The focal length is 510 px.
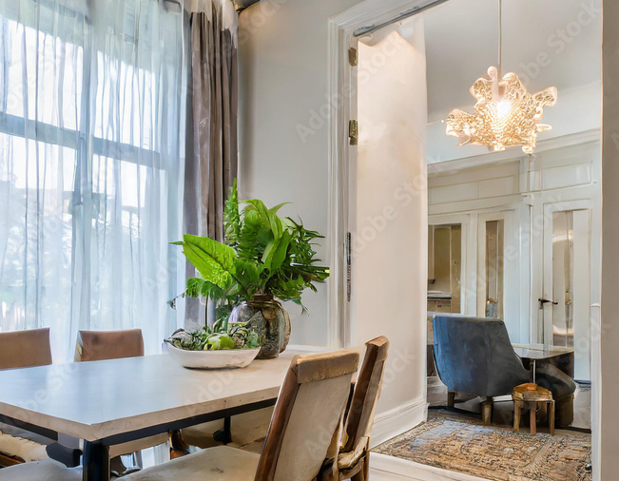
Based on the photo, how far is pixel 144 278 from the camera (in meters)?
2.71

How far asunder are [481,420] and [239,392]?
10.5ft

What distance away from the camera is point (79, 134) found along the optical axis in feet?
8.19

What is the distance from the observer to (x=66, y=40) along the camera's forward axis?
2.48 meters

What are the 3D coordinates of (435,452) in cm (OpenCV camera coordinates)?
(76, 129, 300)

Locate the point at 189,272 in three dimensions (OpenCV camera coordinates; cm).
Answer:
(-71, 19, 295)

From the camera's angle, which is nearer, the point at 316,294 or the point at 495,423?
the point at 316,294

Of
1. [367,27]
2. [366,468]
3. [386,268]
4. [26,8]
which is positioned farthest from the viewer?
[386,268]

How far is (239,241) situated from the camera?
7.15 feet

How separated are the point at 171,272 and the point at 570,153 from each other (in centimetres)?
470

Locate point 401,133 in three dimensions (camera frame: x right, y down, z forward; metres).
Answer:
(0.64, -0.73, 3.66)

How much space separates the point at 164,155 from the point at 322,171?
2.94 ft

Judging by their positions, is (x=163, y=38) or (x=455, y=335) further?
(x=455, y=335)

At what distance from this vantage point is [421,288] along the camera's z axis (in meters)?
3.79

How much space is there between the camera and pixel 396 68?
142 inches

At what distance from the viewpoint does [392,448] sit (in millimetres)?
3067

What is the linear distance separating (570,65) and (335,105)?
10.6ft

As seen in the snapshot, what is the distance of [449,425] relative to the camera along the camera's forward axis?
3698 millimetres

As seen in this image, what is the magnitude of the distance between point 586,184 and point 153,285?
4820 mm

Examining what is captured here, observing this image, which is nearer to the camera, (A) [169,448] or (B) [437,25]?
(A) [169,448]

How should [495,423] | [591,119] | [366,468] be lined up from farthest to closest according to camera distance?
1. [591,119]
2. [495,423]
3. [366,468]

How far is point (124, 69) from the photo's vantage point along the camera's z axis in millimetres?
2732

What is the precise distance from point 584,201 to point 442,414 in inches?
119
